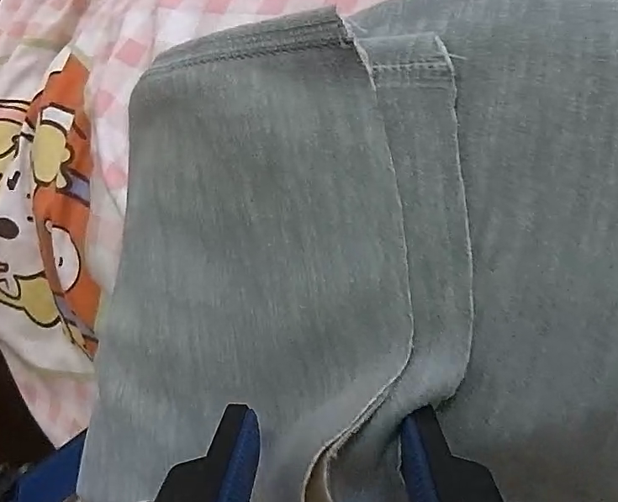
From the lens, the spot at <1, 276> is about 36 cm away.
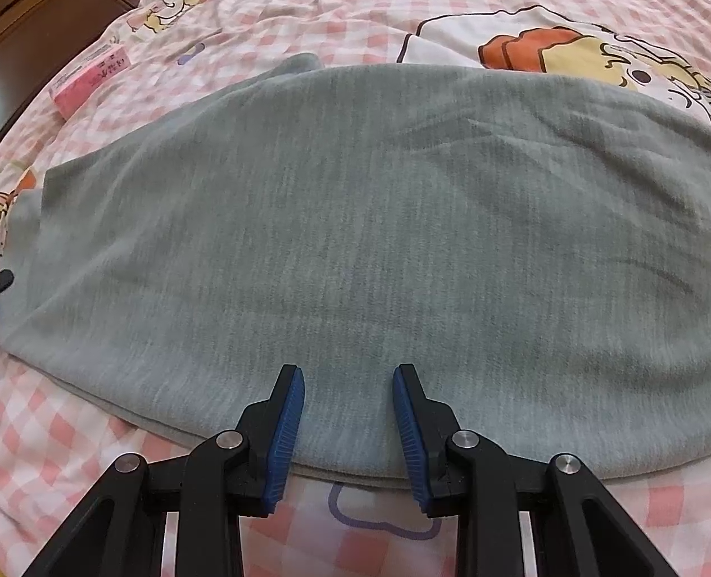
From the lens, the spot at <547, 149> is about 12 cm away.
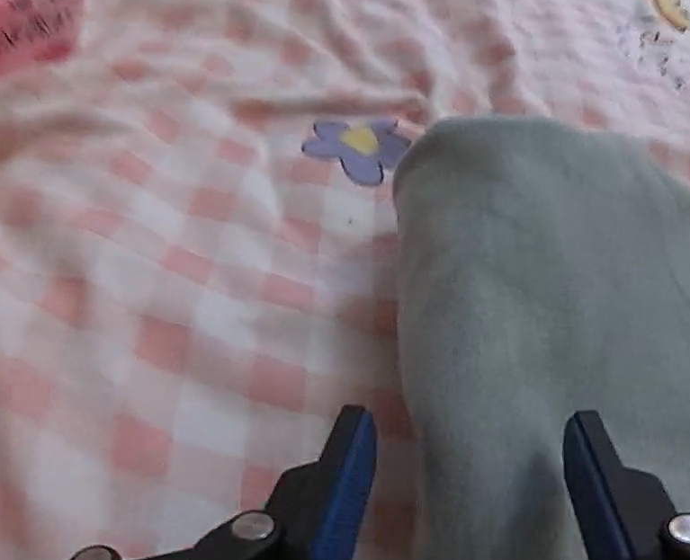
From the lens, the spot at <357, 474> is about 10 cm away.
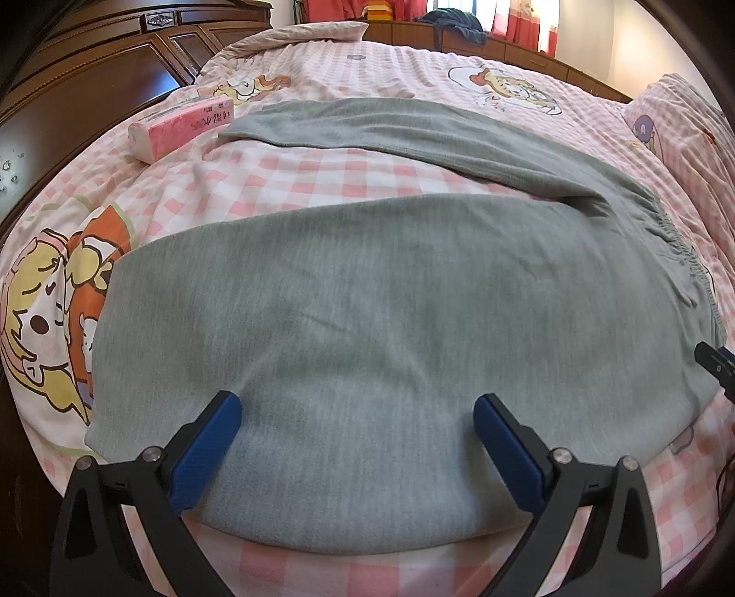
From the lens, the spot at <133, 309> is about 13 cm away.
